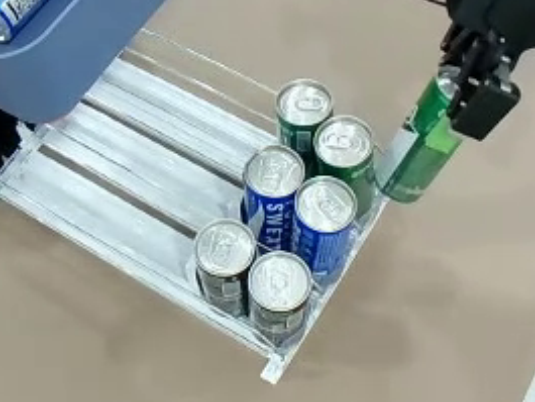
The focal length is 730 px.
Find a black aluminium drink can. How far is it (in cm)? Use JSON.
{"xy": [225, 241], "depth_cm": 60.2}
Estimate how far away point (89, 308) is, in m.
0.72
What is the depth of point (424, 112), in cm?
58.6
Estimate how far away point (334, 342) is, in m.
0.70
